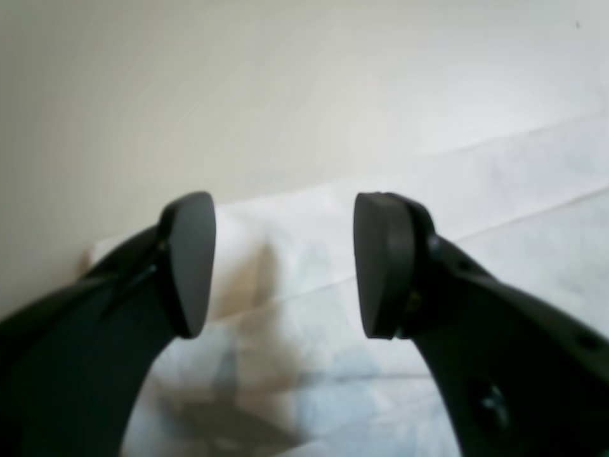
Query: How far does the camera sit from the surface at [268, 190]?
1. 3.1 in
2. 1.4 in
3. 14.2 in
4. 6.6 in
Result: 4
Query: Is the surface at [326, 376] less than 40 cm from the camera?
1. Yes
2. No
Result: 1
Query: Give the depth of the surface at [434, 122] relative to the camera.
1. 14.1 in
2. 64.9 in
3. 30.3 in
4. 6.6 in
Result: 4
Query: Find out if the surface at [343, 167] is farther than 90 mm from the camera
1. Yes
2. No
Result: 1
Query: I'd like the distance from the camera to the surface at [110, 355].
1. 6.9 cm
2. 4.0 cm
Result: 1
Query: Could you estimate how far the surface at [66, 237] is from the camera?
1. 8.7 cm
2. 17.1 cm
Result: 2
